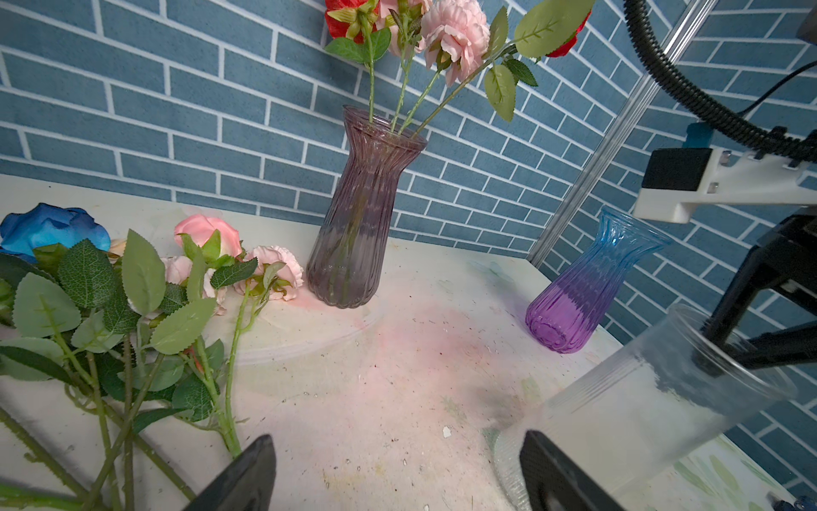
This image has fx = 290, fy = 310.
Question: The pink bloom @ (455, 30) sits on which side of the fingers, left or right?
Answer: My answer: right.

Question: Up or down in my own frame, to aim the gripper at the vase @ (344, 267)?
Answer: In the tool frame, the vertical direction toward the vase @ (344, 267) is down.

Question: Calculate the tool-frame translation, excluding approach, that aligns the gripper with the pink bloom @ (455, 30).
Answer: It's 5.9 cm to the right and 16.5 cm up in the gripper's frame.

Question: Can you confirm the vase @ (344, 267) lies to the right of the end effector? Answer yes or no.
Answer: no

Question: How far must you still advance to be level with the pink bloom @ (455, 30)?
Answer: I'd say 31.2 cm.

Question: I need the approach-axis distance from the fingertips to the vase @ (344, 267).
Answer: Roughly 26.3 cm.

